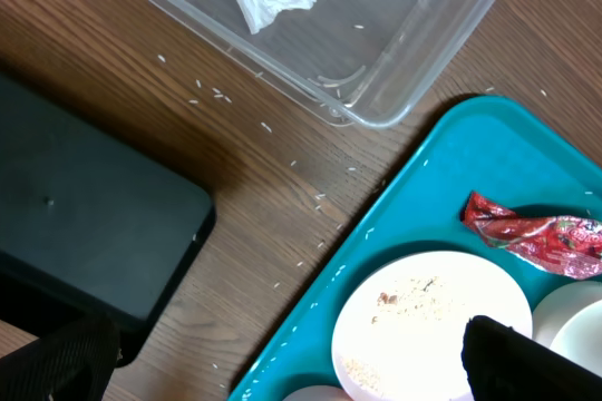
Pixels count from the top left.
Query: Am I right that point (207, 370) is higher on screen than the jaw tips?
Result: No.
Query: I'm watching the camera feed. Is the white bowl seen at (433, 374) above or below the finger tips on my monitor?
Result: In the picture, the white bowl seen at (433, 374) is below the finger tips.
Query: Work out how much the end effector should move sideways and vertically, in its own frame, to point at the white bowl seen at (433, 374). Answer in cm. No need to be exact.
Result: Move 14 centimeters to the right and 24 centimeters down.
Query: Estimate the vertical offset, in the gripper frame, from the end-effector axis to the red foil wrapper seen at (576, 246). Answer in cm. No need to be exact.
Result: The gripper should go 9 centimeters down.
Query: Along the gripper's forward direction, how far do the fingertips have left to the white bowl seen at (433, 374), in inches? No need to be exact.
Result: Close to 7 inches.
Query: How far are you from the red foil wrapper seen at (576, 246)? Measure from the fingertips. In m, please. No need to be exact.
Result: 0.31 meters.
